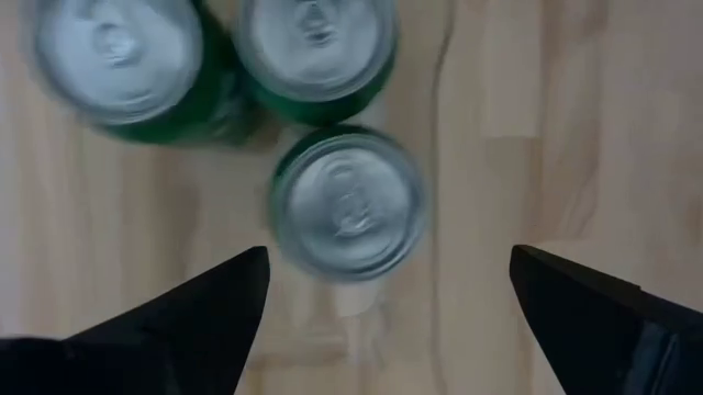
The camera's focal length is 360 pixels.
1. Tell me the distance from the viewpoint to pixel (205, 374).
7.2 cm
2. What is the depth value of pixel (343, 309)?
26.2 cm
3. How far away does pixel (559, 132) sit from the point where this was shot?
26.3 cm
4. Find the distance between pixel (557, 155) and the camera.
26.4 cm
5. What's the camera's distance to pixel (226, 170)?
24.4 cm
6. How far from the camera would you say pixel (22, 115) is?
22.9 cm
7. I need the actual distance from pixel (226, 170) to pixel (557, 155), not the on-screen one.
24.1 cm
